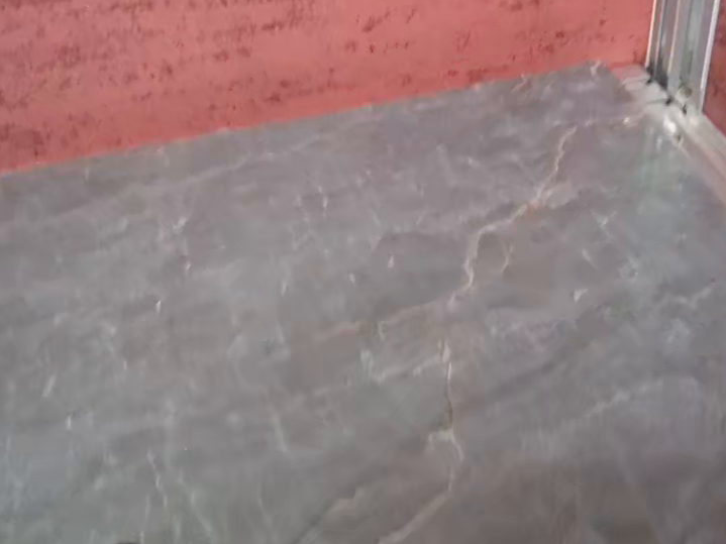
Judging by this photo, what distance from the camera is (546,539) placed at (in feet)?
0.781

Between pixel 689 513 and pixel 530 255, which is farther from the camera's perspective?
pixel 530 255

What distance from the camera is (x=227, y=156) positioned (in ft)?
1.426

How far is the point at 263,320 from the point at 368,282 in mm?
52

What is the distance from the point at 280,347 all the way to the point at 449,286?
0.082 meters

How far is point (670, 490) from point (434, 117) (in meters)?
0.266

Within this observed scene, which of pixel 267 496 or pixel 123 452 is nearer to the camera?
pixel 267 496

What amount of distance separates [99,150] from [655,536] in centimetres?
40.4

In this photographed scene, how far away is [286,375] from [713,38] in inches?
14.48

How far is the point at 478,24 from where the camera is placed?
0.451 metres

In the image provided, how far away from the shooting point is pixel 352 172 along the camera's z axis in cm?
40.6

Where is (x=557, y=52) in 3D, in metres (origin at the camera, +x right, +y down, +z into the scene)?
(0.145, -0.152, 0.473)

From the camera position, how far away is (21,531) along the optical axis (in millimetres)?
280

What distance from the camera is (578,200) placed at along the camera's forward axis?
0.358 meters

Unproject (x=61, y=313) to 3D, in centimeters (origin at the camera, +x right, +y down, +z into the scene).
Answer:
(-14.0, 1.6, 35.8)

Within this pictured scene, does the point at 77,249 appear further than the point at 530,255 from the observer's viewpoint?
Yes

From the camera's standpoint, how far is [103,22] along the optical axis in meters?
0.425

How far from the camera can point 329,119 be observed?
44.9cm

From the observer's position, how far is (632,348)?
285 mm

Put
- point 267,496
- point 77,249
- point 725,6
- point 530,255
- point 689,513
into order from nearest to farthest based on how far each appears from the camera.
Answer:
point 689,513, point 267,496, point 530,255, point 77,249, point 725,6

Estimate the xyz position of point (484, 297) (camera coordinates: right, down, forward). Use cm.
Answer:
(5.9, 1.0, 32.1)

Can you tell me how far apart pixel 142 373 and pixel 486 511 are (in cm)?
16.2

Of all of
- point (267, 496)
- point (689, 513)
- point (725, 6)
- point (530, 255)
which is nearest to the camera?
point (689, 513)
